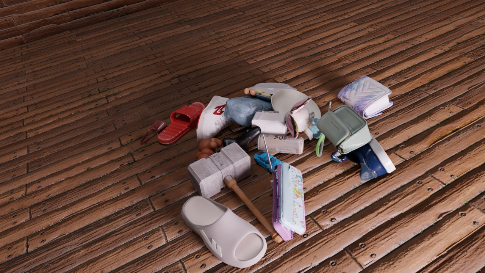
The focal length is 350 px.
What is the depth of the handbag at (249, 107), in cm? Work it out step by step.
Opposite edges: (224, 114), (272, 107)
Physical size across the view ≈ 16.8 cm
Size in pixels = sqrt((272 - 224)^2 + (114 - 107)^2) = 49 px
Depth = focal length * physical size / size in pixels = 350 * 16.8 / 49 = 120.0 cm
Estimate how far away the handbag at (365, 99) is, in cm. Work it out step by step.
Opposite edges: (349, 83), (385, 109)
Physical size across the view ≈ 15.3 cm
Size in pixels = sqrt((385 - 349)^2 + (109 - 83)^2) = 44 px
Depth = focal length * physical size / size in pixels = 350 * 15.3 / 44 = 121.7 cm
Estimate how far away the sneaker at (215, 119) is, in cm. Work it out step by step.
Opposite edges: (213, 96), (213, 137)
Physical size across the view ≈ 14.3 cm
Size in pixels = 137 - 96 = 41 px
Depth = focal length * physical size / size in pixels = 350 * 14.3 / 41 = 122.1 cm
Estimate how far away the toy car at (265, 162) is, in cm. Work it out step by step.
Opposite edges: (256, 152), (275, 166)
Physical size across the view ≈ 7.0 cm
Size in pixels = sqrt((275 - 256)^2 + (166 - 152)^2) = 24 px
Depth = focal length * physical size / size in pixels = 350 * 7.0 / 24 = 102.1 cm
